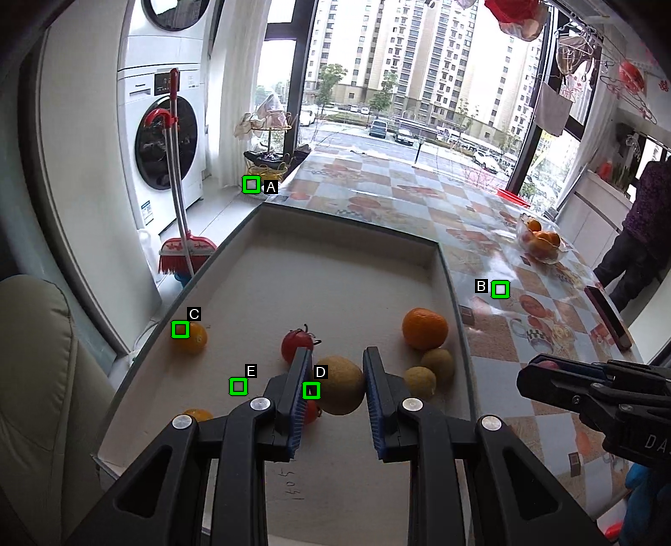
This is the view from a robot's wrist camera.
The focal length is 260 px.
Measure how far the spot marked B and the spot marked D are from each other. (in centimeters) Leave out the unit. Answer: 29.8
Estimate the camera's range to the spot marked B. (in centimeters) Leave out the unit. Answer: 29.4
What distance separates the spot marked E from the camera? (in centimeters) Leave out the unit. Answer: 15.4
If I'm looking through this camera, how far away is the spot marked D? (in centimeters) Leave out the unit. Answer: 10.5
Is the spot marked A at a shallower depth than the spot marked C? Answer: No.
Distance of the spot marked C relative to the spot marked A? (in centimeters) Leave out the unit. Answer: 161.9
